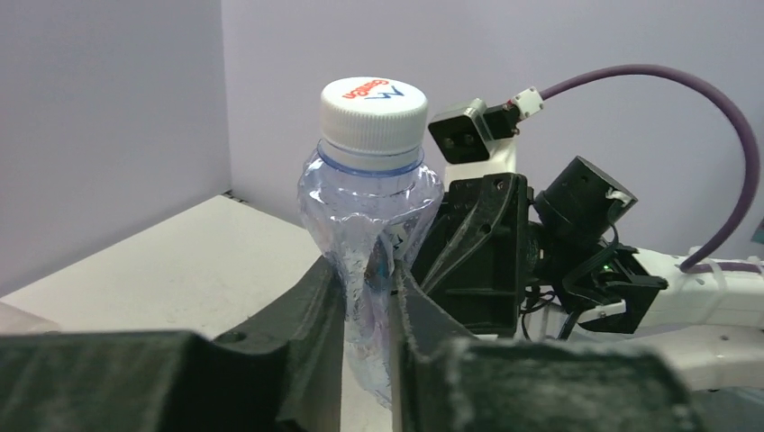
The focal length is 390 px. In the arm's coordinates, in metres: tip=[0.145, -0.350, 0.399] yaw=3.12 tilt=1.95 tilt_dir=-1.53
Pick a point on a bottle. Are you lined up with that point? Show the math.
Bottle: at (369, 191)
Going straight down, the gripper lands at: (366, 265)
Offset right in the picture ~ -0.004 m
Offset up in the picture ~ -0.018 m, after correcting for the viewing angle (in raw pixels, the point is above the landing spot)
Picture right, in the arm's axes = (cos(yaw), sin(yaw)) = (cos(3.12), sin(3.12)) = (-1.000, 0.022)
Picture up, in the arm's axes = (-sin(yaw), cos(yaw)) = (-0.022, -1.000)
Move = offset right * picture right + offset up * picture up = -0.004 * (-1.000, 0.022) + (-0.018) * (-0.022, -1.000) = (0.004, 0.018) m
Goal = tip + move = (0.145, -0.350) + (0.004, 0.018) = (0.149, -0.332) m
Length of the move = sqrt(0.004**2 + 0.018**2) = 0.018 m
Lined up (within 0.02 m)? 0.018 < 0.02, so yes
